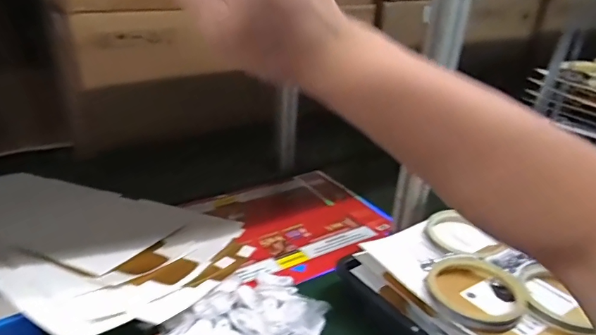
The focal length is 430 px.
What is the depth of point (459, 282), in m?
0.580
